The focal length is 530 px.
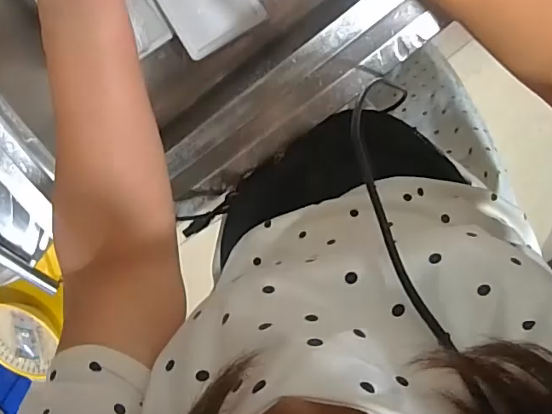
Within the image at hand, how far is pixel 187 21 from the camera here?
59.1 cm

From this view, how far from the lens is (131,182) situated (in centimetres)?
34.6

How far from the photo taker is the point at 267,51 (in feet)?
2.089

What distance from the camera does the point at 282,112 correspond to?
46.8 cm

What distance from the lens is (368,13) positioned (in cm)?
42.4

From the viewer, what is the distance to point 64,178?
344 mm

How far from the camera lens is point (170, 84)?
0.656 m

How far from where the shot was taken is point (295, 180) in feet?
1.564

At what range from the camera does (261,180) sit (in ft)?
1.603
